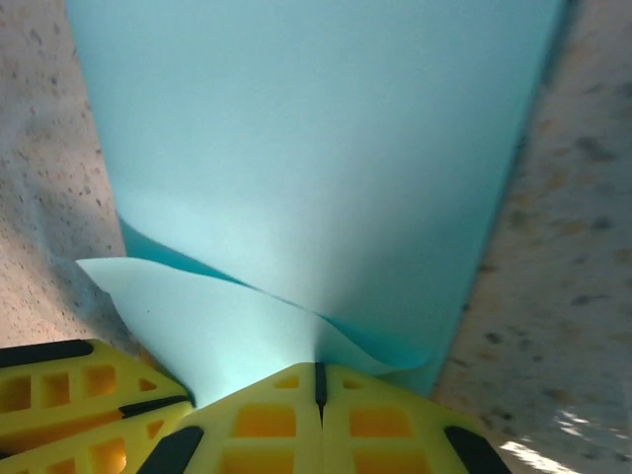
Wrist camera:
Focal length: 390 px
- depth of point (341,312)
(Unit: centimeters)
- I'd say 8.2 cm.
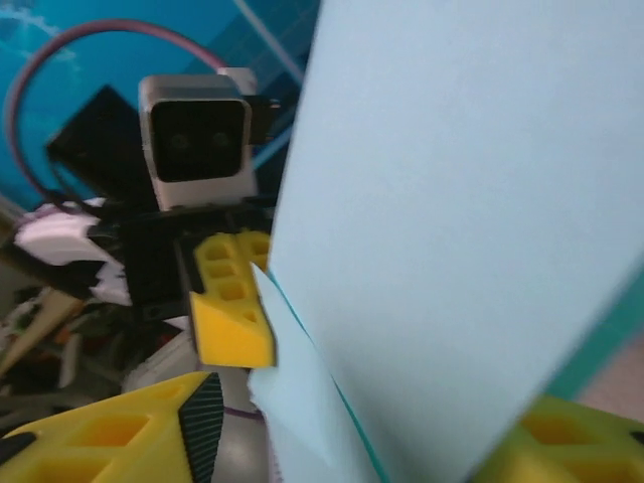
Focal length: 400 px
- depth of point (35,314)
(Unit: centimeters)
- I'd say 229.0 cm.
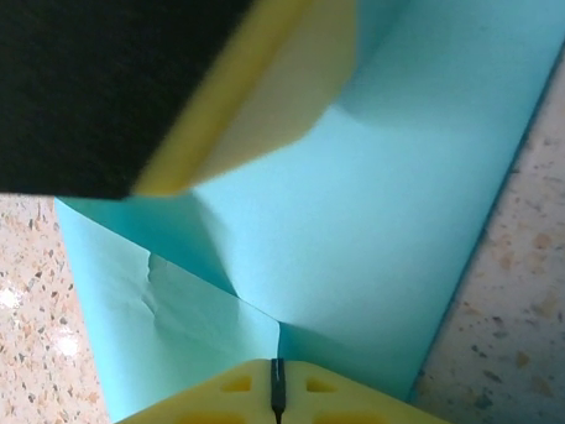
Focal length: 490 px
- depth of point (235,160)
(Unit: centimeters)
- I'd say 6.3 cm.
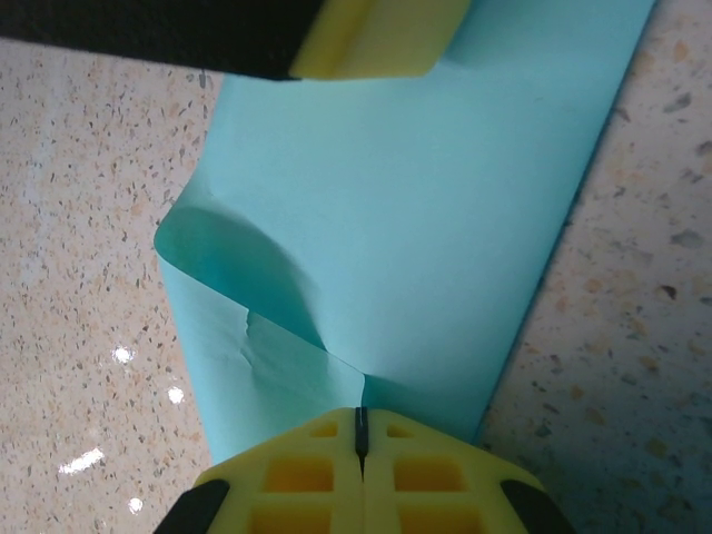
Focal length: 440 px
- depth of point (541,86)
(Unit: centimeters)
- I'd say 7.6 cm.
